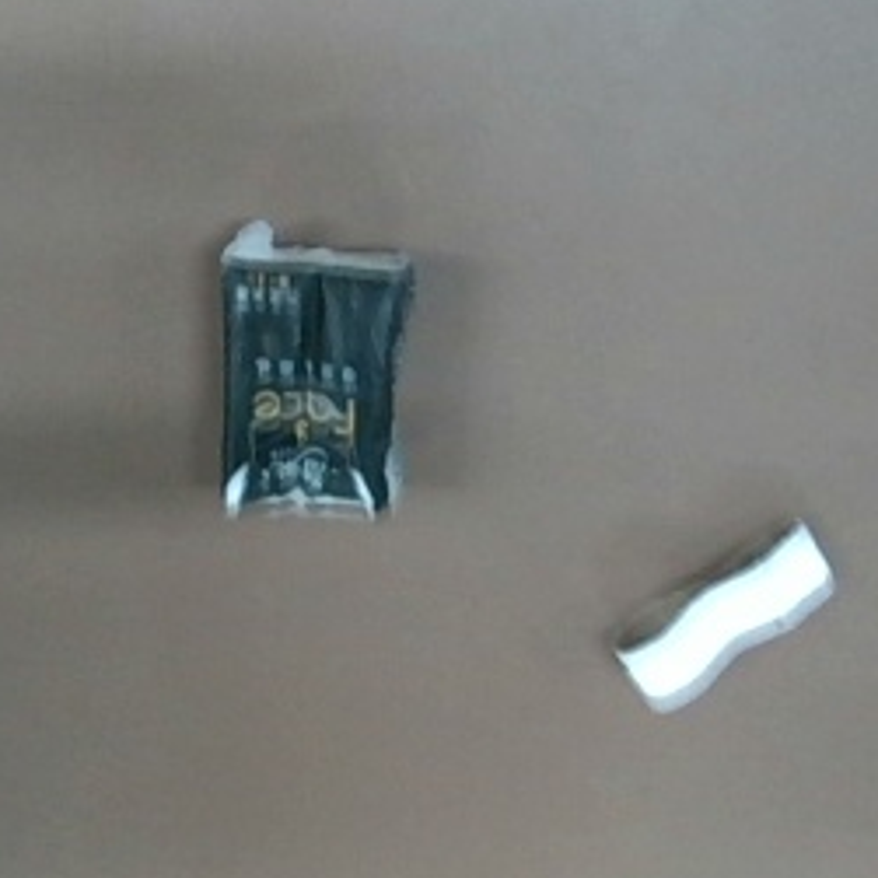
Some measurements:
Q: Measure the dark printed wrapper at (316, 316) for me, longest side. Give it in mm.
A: It comes to about 76 mm.
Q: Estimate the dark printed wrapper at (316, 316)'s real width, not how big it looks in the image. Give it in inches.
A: roughly 2 in
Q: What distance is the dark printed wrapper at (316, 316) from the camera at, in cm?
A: The dark printed wrapper at (316, 316) sits about 38 cm away.
